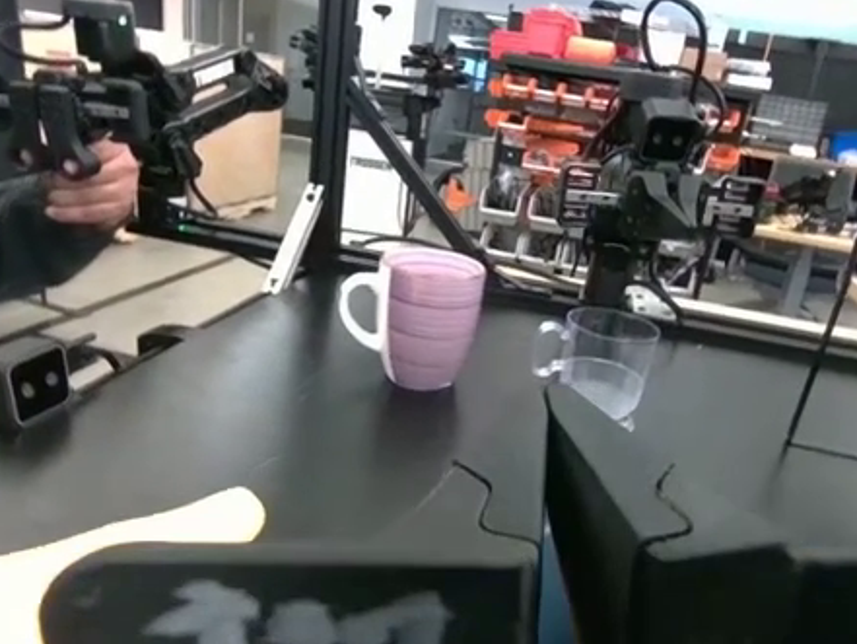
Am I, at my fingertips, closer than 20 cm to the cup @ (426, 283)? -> no
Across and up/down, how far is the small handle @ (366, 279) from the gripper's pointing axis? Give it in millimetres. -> left: 106; down: 111
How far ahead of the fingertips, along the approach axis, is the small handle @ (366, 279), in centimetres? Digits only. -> 40.1
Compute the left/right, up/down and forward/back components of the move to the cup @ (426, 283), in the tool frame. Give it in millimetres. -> left: 53; down: 104; forward: 372
